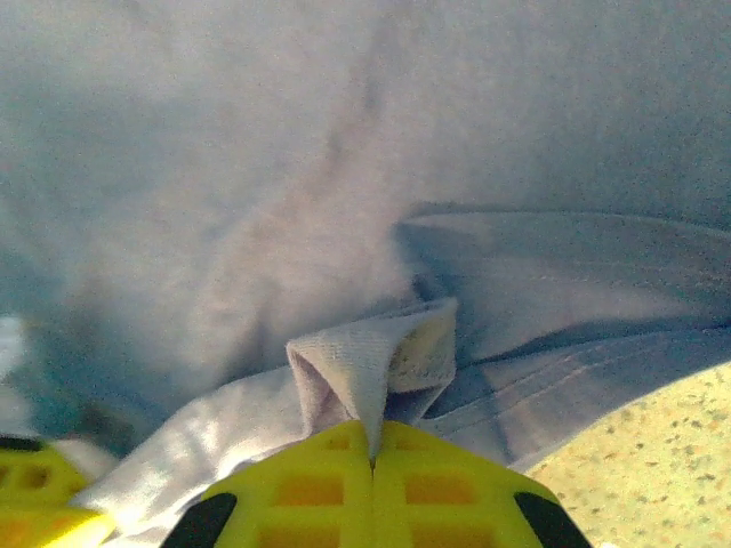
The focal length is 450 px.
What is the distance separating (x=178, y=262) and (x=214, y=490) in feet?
0.483

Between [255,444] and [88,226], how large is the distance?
135mm

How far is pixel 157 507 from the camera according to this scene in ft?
0.564

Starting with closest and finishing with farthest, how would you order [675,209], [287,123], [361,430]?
1. [361,430]
2. [675,209]
3. [287,123]

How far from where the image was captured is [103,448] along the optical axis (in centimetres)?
22.2

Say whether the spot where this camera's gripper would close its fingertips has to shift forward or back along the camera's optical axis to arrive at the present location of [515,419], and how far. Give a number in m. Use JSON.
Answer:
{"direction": "forward", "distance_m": 0.047}

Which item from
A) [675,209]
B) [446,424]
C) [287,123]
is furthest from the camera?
[287,123]

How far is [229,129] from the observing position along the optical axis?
177mm

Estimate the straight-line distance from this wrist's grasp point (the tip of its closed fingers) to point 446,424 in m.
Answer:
0.061

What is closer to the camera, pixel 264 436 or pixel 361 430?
pixel 361 430

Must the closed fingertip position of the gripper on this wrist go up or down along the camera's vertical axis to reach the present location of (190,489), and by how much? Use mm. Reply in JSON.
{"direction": "down", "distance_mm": 47}

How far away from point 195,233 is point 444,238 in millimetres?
107

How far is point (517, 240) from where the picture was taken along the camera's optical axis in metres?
0.141

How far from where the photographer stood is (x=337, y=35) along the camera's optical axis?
0.156 meters

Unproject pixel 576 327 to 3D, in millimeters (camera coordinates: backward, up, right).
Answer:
(-137, -15, 64)

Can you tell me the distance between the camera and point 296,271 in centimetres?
17.3

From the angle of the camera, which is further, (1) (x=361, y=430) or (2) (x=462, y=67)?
(2) (x=462, y=67)

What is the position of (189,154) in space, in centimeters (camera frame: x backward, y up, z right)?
(-18.7, 5.2, -7.5)

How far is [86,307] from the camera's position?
0.220m

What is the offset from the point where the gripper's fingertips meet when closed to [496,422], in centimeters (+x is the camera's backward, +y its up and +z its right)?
(-4.9, -1.1, 4.0)

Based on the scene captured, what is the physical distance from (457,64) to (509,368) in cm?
9.9

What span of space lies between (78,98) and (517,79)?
0.197 metres

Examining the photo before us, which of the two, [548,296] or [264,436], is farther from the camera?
[264,436]

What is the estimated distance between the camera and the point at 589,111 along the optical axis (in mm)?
129

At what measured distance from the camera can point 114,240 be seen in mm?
208

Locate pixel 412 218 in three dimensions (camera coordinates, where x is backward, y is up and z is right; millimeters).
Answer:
(-153, 20, 16)

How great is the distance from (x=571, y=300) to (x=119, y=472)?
179 millimetres
